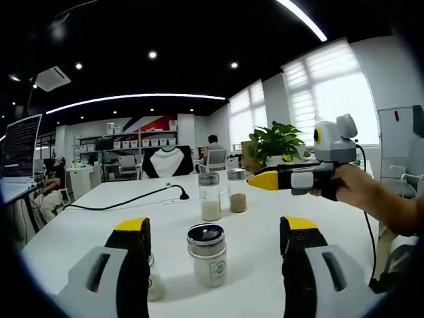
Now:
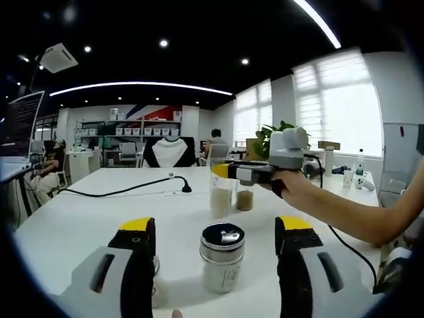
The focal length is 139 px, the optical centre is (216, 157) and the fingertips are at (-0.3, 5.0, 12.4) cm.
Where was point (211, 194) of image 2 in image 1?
[204, 199]
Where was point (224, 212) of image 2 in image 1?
[218, 215]
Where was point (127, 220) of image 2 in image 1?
[122, 221]
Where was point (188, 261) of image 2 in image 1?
[184, 260]
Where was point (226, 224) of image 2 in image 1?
[209, 224]
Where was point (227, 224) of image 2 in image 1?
[210, 224]
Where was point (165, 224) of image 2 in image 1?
[163, 229]
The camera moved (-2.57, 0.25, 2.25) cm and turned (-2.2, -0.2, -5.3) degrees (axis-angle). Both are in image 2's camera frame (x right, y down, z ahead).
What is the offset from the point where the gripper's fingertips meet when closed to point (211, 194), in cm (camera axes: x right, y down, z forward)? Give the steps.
Same point in image 1: (204, 199)
Lens distortion: small
Corrected for the turn = (204, 199) rotated by (2.2, 0.2, 5.3) degrees = (201, 192)
Parallax in x = 201 - 211 = -10 px
Pixels from centre = 201 - 216 = -15 px
Depth = (focal length · move right - pixels from centre · move ahead) / parallax = (139 · (-2.57) - (-15) · 2.25) / (-10) = (-357.23 - (-33.75)) / (-10) = -323.48 / (-10) = 32.3 cm
Right of the camera = (x - centre x) · depth / focal length = (211 - 216) · 32.3 / 139 = -1.2 cm
Down from the camera = (y - centre y) · depth / focal length = (194 - 157) · 32.3 / 139 = 8.6 cm
Offset = (right, down, depth) - fingertips = (-1.2, 8.6, 32.3) - (-0.3, 5.0, 12.4) = (-0.9, 3.6, 19.9) cm
Between the fingers? no
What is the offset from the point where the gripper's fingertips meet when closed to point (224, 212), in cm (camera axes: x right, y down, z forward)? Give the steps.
Same point in image 1: (218, 215)
Lens distortion: too large to triangulate
Estimated depth ≈ 31.6 cm
Right of the camera ≈ 2.0 cm
Down from the camera ≈ 13.3 cm
Offset = (right, down, depth) - fingertips = (2.0, 13.3, 31.6) - (-0.3, 5.0, 12.4) = (2.3, 8.3, 19.2) cm
Between the fingers? no
